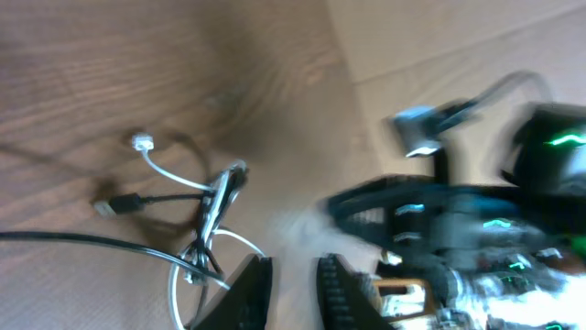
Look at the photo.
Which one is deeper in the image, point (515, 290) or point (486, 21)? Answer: point (486, 21)
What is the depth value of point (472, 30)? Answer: 648 mm
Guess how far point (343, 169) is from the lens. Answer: 651 mm
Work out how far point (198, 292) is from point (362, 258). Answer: 442 mm
